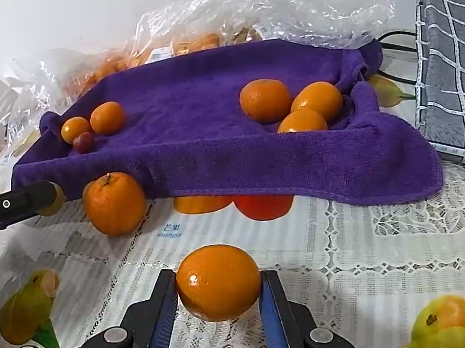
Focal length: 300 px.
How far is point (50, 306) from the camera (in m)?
0.169
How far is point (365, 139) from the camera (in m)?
0.144
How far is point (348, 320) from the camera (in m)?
0.116
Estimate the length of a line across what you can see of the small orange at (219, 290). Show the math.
True span ≈ 2.9 cm
Endpoints: (214, 245), (223, 321)
Span in the image = √((223 - 214)² + (321 - 245)²) = 77 px
